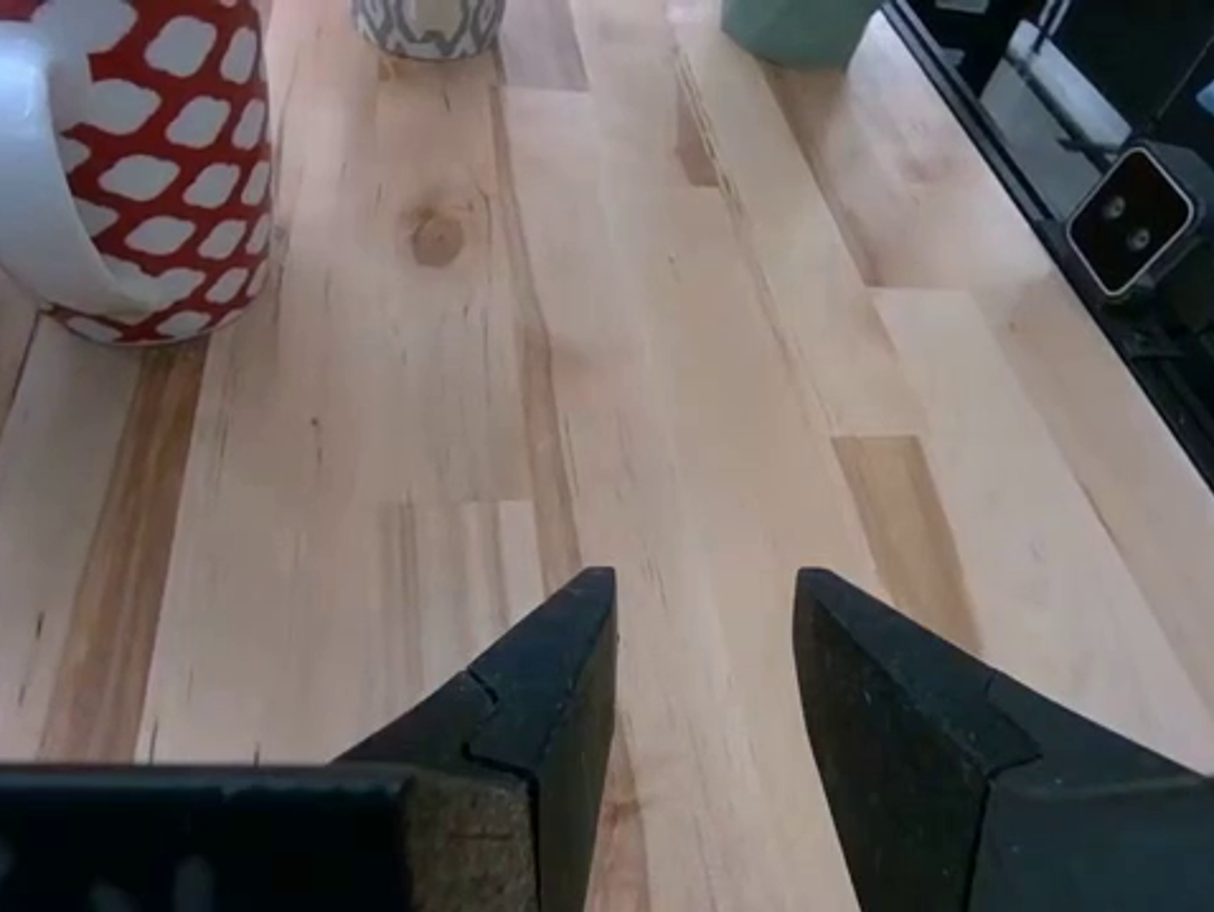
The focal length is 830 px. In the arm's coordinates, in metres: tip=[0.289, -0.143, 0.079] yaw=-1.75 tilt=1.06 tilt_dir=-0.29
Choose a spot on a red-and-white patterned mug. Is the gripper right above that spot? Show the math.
Red-and-white patterned mug: pixel (74, 105)
Where the gripper would land: (616, 815)
Error right in the picture ≈ -0.124 m
Error up in the picture ≈ 0.102 m
Picture right, in the arm's axes = (cos(yaw), sin(yaw)) = (cos(-1.75), sin(-1.75)) = (-0.178, -0.984)
Picture up, in the arm's axes = (-sin(yaw), cos(yaw)) = (0.984, -0.178)
Move = error right × picture right + error up × picture up = -0.124 × (-0.178, -0.984) + 0.102 × (0.984, -0.178) = (0.122, 0.104) m
Target = tip + move = (0.289, -0.143) + (0.122, 0.104) = (0.411, -0.039) m
Distance to move = √(0.122² + 0.104²) = 0.160 m
Lined up (within 0.02 m)? 0.160 ≥ 0.02, so no
